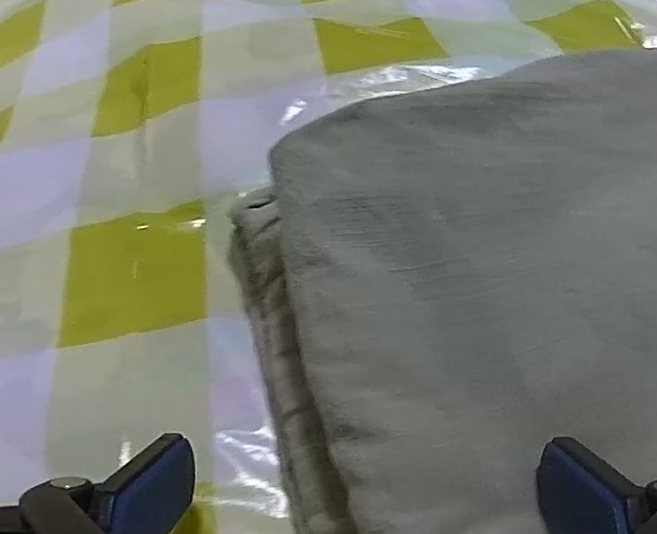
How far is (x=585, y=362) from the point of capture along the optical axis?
0.494 ft

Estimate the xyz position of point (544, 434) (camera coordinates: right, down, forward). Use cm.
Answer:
(4.8, 3.7, 13.9)

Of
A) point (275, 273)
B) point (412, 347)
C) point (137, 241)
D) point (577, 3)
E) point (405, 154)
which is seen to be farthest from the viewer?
point (577, 3)

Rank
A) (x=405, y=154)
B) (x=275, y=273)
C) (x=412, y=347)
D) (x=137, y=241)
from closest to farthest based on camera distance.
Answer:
(x=412, y=347) < (x=405, y=154) < (x=275, y=273) < (x=137, y=241)

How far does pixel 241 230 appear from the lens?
227mm

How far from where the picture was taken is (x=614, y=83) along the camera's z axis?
21.8 cm

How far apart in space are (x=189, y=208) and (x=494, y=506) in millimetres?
160

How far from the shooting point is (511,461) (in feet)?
0.441

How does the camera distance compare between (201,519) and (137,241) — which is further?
(137,241)

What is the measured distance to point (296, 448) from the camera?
0.168 metres

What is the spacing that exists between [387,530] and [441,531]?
1.1cm

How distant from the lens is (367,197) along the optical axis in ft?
0.549

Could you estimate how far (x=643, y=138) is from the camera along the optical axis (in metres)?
0.203

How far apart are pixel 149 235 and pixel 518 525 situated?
16.7 cm

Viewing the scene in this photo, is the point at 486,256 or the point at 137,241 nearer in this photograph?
the point at 486,256

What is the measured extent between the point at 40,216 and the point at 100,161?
3.6 cm

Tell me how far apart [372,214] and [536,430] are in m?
0.066

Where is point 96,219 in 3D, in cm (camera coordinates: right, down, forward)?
(-9.1, -1.9, 24.8)

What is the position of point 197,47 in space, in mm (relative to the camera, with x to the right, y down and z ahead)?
(-65, -108, 309)

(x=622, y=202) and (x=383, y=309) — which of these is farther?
(x=622, y=202)

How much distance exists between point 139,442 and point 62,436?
0.093 ft

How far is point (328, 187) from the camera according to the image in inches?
6.65

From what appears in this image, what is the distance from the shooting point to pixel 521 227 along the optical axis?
172 mm
